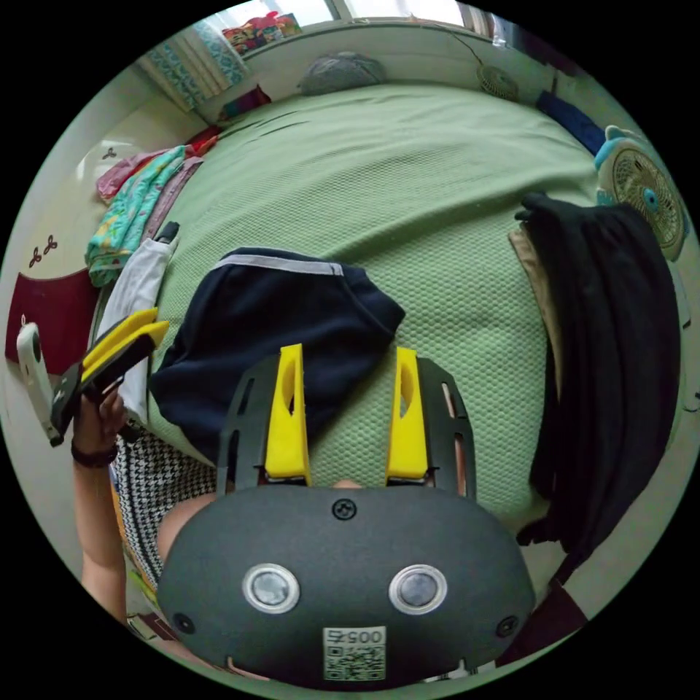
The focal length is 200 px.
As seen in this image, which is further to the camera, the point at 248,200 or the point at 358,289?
the point at 248,200

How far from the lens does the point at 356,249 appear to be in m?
0.215

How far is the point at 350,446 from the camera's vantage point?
187mm

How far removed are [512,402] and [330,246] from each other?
0.264 m

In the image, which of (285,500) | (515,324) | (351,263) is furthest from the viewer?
(351,263)

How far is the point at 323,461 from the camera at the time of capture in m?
0.188

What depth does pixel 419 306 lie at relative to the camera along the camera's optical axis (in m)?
0.197

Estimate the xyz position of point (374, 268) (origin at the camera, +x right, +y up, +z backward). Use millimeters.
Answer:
(24, 94, -214)

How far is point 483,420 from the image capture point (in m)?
0.164

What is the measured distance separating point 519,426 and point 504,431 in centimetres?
1.7

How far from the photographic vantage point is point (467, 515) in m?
0.042

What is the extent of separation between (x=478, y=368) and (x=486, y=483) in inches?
4.66

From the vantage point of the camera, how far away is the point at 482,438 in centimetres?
16.1

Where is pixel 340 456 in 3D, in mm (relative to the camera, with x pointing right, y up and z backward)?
(-12, -102, -186)

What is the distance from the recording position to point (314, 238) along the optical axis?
0.238 metres

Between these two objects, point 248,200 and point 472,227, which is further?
point 248,200

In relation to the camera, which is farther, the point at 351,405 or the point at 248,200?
the point at 248,200

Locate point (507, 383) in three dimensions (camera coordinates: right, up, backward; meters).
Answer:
(0.151, -0.029, -0.164)

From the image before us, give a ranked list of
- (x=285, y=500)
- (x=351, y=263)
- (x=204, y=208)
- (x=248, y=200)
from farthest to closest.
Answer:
(x=204, y=208) → (x=248, y=200) → (x=351, y=263) → (x=285, y=500)

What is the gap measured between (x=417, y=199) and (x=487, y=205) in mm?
92

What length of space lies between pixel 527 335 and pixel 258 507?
0.247 m

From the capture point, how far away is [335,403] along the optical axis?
0.627ft

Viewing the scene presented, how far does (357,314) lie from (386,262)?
2.98 inches
